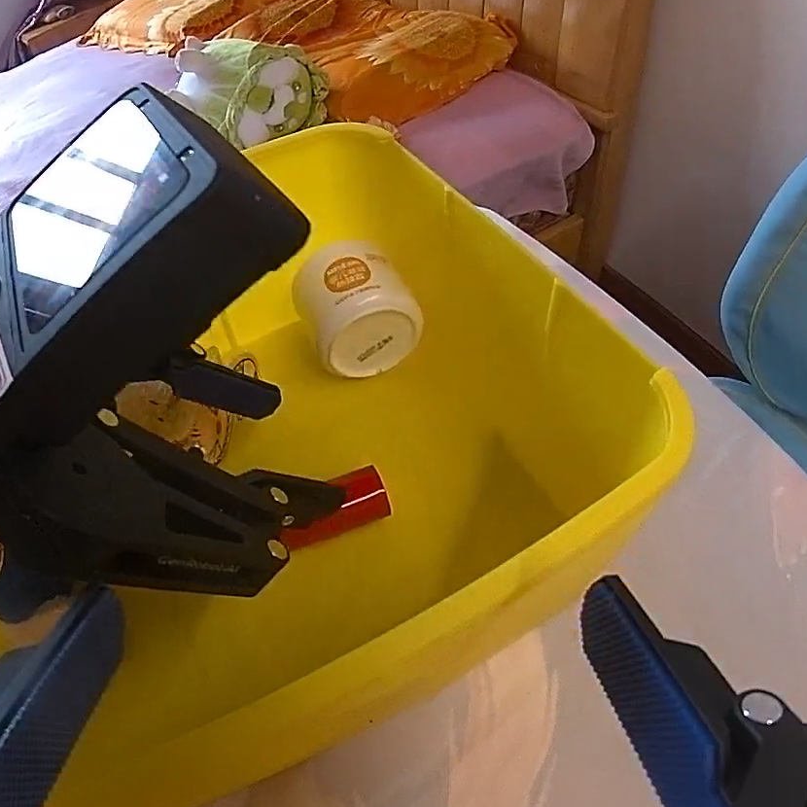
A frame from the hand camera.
the white jar max extent: 0.072 m
width of the white jar in scene: 0.050 m
range to the white jar: 0.281 m
